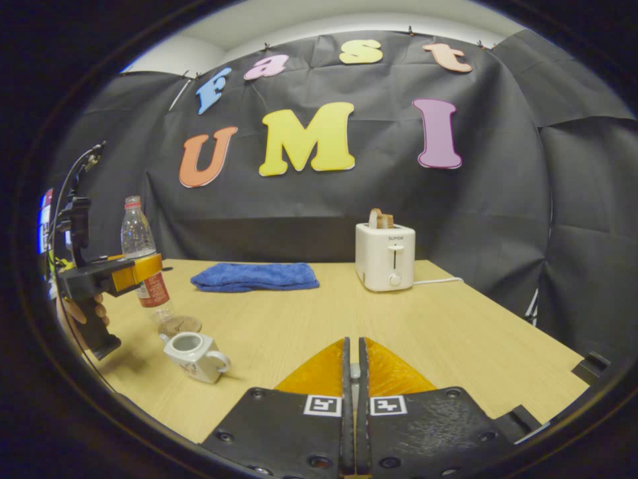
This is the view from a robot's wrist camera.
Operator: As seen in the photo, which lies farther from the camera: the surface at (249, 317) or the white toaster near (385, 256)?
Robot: the white toaster near (385, 256)
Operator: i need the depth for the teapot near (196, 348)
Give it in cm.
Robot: about 17.7 cm
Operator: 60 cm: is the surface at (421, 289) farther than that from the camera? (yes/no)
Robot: no
